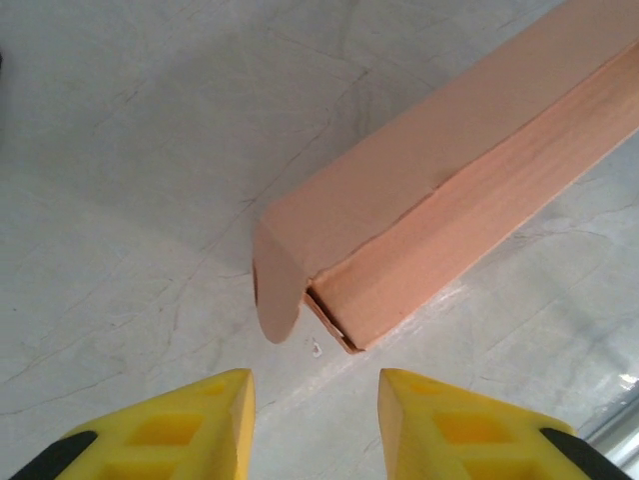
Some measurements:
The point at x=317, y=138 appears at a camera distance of 22 cm.
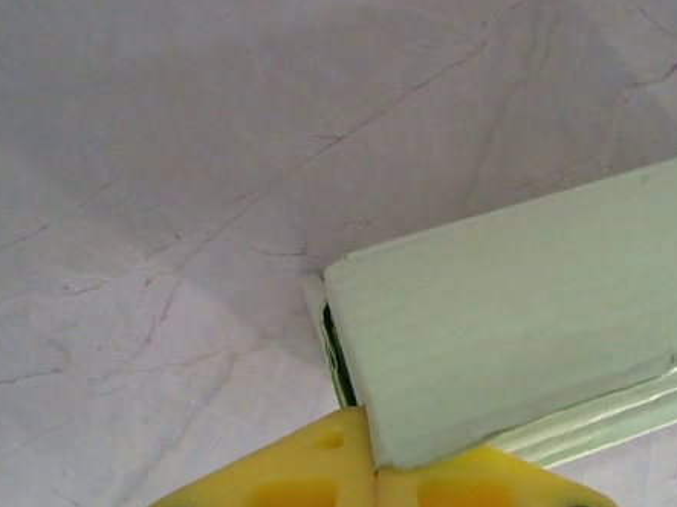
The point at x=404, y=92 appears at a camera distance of 20 cm.
